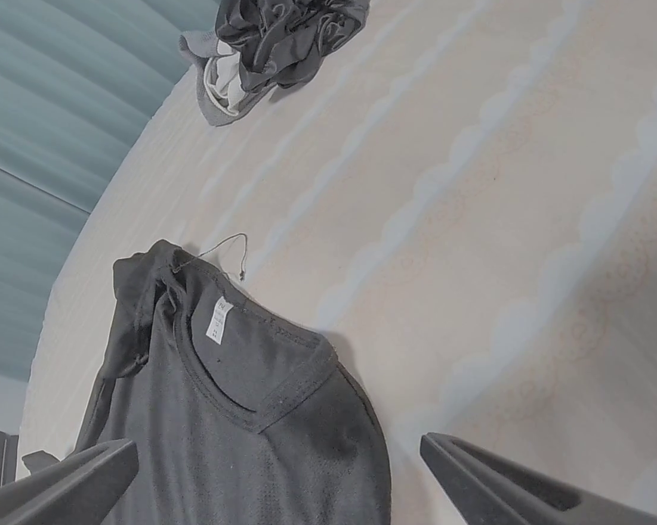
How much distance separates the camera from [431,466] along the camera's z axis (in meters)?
0.08

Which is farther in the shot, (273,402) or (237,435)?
(237,435)

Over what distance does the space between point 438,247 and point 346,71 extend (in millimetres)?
205

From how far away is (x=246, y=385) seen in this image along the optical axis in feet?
0.56

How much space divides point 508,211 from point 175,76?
1.54 meters

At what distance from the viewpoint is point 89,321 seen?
1.425 feet

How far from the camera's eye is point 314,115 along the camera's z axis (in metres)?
0.26

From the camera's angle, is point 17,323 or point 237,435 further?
point 17,323

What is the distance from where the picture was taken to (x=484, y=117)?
0.16m

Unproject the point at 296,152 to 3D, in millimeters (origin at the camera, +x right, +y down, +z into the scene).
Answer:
(-24, -92, 251)

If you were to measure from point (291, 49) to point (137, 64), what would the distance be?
4.221 ft

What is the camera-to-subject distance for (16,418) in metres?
1.36

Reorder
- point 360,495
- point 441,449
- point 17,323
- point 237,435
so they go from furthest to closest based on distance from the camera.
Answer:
point 17,323, point 237,435, point 360,495, point 441,449

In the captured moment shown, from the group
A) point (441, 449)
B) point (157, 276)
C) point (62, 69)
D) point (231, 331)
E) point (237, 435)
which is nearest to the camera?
point (441, 449)

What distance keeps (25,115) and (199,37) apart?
1334 mm

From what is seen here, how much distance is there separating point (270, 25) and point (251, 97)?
0.10 meters

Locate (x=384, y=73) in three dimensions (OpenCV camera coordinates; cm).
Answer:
(4.8, -14.8, 22.7)

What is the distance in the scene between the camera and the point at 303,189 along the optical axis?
0.732ft

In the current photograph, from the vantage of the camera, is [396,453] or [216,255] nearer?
[396,453]

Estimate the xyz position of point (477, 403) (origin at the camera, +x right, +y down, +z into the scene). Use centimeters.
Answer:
(5.8, 5.1, 10.7)

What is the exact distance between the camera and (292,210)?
0.22 metres

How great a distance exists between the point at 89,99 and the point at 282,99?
1.35m

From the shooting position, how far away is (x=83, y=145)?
1125 millimetres
